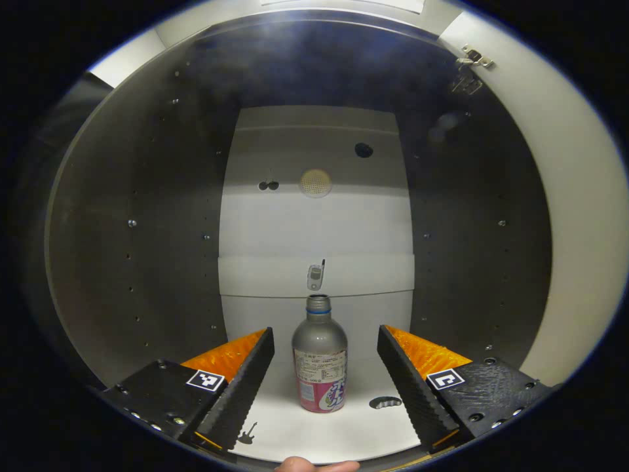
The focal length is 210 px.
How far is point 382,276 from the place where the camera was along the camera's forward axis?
1.063 ft

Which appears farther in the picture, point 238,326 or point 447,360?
point 238,326

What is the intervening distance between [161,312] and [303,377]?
0.166 meters

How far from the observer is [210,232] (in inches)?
11.88

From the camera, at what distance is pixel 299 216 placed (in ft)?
1.113

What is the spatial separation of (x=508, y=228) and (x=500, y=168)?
6.6 centimetres

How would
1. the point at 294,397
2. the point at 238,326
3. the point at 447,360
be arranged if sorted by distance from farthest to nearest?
1. the point at 238,326
2. the point at 294,397
3. the point at 447,360

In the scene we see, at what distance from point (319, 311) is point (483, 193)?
0.220 metres

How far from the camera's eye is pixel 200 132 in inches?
9.21

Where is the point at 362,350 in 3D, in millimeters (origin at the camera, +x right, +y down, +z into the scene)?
(80, 225, 307)

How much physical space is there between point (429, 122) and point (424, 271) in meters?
0.274

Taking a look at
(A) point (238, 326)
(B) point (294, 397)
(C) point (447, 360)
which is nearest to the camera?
(C) point (447, 360)

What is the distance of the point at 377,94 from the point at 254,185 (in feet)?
1.039

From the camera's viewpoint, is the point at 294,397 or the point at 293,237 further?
the point at 293,237

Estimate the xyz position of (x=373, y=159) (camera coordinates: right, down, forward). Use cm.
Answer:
(11.0, -16.6, 36.5)

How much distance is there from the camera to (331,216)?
0.341 meters

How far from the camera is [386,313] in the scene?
0.316 meters

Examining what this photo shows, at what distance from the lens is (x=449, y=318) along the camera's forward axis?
8.41 inches

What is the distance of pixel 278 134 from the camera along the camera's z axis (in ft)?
1.203

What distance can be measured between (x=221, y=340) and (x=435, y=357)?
32.8 cm

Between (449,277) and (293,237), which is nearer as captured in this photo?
(449,277)

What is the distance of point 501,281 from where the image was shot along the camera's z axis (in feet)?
0.445

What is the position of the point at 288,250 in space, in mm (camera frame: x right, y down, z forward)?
(-41, 25, 329)
